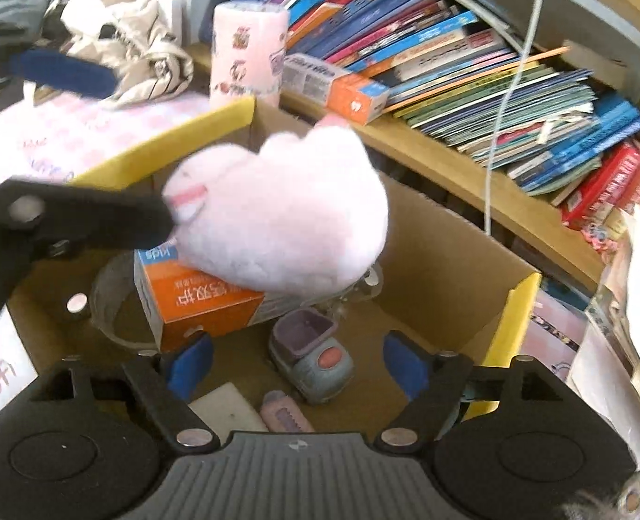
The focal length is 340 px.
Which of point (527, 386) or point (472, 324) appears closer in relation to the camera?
point (527, 386)

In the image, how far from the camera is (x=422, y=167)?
372 millimetres

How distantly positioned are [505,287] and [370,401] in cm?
12.0

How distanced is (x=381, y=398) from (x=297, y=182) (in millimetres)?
170

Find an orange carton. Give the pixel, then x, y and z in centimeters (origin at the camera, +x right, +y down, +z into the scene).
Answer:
(201, 304), at (-5.7, 2.2, 16.1)

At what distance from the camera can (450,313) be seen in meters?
0.23

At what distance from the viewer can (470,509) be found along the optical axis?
1.41 inches

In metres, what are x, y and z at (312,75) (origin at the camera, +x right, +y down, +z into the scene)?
(-0.006, -0.228, 0.389)

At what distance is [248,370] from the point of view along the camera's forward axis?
0.752 ft

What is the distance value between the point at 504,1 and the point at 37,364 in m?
0.54

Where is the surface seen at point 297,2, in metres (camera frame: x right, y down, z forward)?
(-0.024, -0.349, 0.378)

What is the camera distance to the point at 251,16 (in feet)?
0.90

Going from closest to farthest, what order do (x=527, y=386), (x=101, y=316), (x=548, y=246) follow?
(x=527, y=386), (x=101, y=316), (x=548, y=246)

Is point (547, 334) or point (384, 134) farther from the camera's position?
point (384, 134)

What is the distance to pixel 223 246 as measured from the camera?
0.14 m

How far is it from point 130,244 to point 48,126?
0.48 meters

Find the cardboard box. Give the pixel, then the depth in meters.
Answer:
(457, 242), 0.204 meters

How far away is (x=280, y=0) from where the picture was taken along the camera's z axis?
0.39 m

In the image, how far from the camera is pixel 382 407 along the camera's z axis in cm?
23.0
